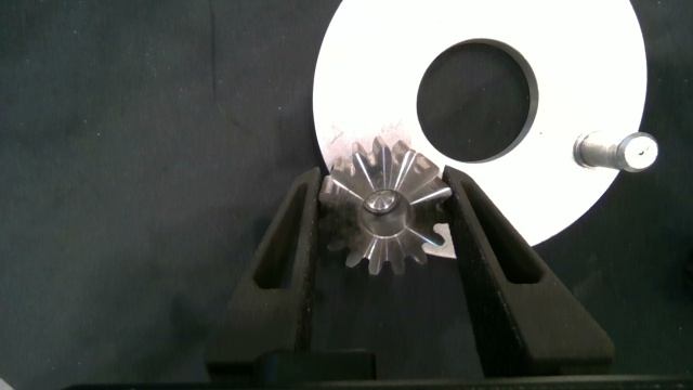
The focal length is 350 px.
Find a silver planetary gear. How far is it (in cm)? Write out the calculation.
Location: (383, 191)
Endpoints: (373, 273), (392, 148)
Size in pixels = √((392 - 373)² + (273 - 148)²) = 126 px
Actual size ≈ 4.1 cm
Depth = focal length · actual size / size in pixels = 350 · 4.1 / 126 = 11.4 cm
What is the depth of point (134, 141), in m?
0.159
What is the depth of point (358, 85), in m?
0.142
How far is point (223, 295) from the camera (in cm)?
17.3
